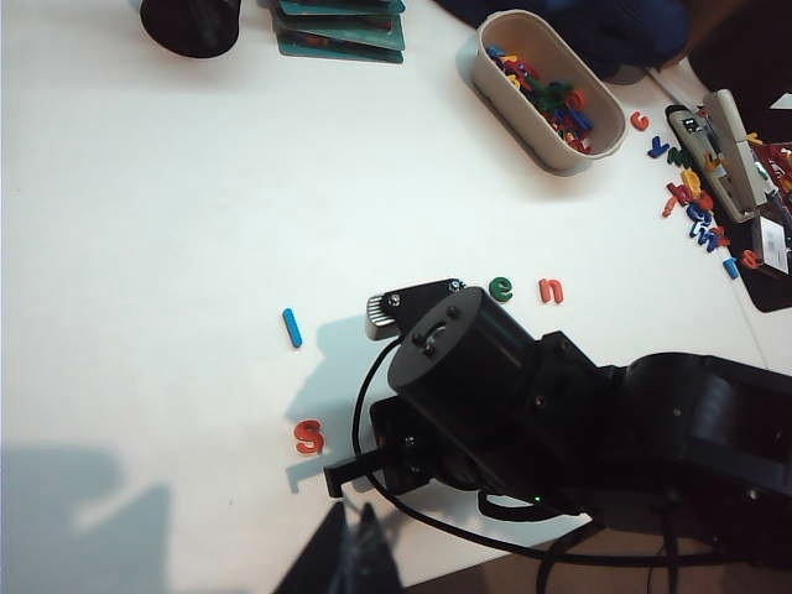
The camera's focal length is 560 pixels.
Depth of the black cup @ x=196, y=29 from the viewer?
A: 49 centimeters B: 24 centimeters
A

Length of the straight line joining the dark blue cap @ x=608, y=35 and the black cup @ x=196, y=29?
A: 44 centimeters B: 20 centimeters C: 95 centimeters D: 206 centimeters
A

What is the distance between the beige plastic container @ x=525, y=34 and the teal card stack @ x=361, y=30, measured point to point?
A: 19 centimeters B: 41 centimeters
A

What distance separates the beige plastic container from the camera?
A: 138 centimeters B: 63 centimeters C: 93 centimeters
B

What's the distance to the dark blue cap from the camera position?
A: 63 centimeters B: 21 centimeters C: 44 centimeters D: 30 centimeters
A

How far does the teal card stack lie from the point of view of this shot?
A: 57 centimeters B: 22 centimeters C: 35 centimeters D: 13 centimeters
A

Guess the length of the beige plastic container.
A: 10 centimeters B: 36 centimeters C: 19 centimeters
C

